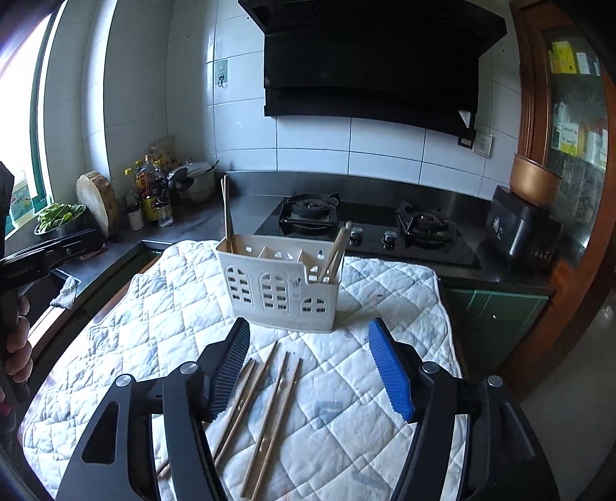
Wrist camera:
Can you tell how far the spot at column 417, row 196 is from the camera?
a) 953 mm
b) 2041 mm

a)

Which lies at the greater depth: the spot at column 326, row 197 or the spot at column 425, row 283?
a) the spot at column 326, row 197
b) the spot at column 425, row 283

a)

Which has the larger depth value, the spot at column 206, row 334 or the spot at column 185, row 171?
a) the spot at column 185, row 171
b) the spot at column 206, row 334

a)

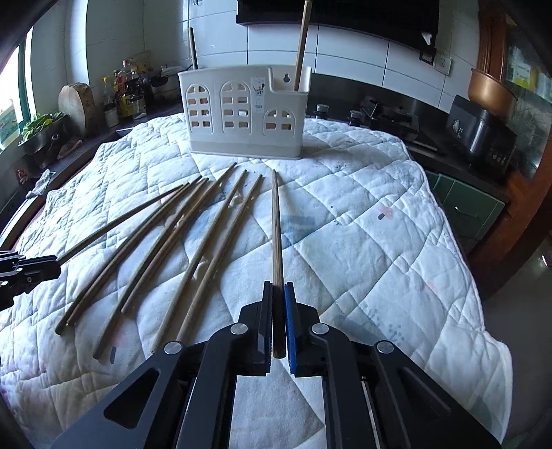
Can you tell how far the spot at column 242, row 154 is from the camera?
a) 309 mm
b) 493 mm

a)

Which lies at the greater depth: the spot at column 389, row 312 or the spot at column 315, row 120?
a) the spot at column 315, row 120
b) the spot at column 389, row 312

a)

Which has the larger depth value, the spot at column 247, row 114 or the spot at column 317, row 279?
a) the spot at column 317, row 279
b) the spot at column 247, row 114

b)

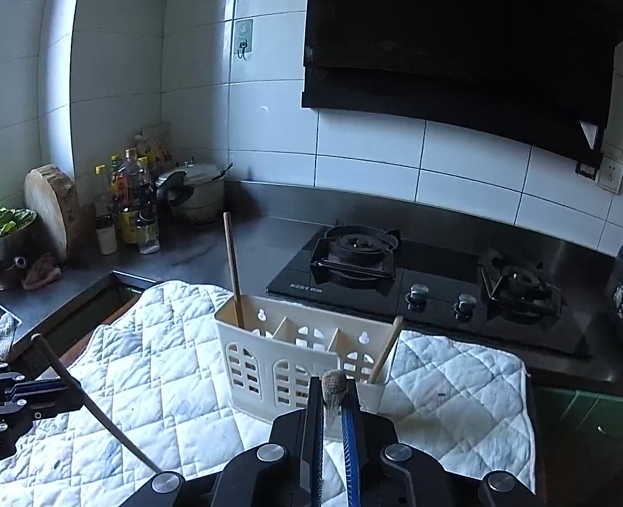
Can you tell how far the spot at column 274, row 399 is from the camera?
a) 528 mm
b) 356 mm

b)

Which lies at the greater depth: the spot at column 533, row 311 or the spot at column 490, row 413?
a) the spot at column 533, row 311
b) the spot at column 490, row 413

a)

Which has the larger depth value, the spot at column 400, row 477 or the spot at column 296, row 179?
a) the spot at column 296, row 179
b) the spot at column 400, row 477

a)

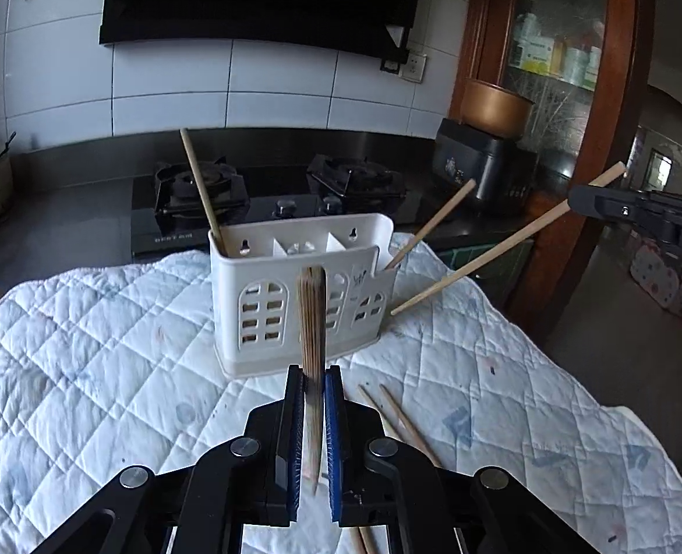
Can you tell how far the spot at column 49, row 490 is from the camera?
a) 315 mm
b) 187 mm

b)

Which lies at the greater depth: the spot at column 573, row 526 or the spot at column 120, row 312?
a) the spot at column 120, row 312
b) the spot at column 573, row 526

a)

Which has the larger depth value, the spot at column 538, row 428 or the spot at column 462, row 23?
a) the spot at column 538, row 428
b) the spot at column 462, row 23

b)

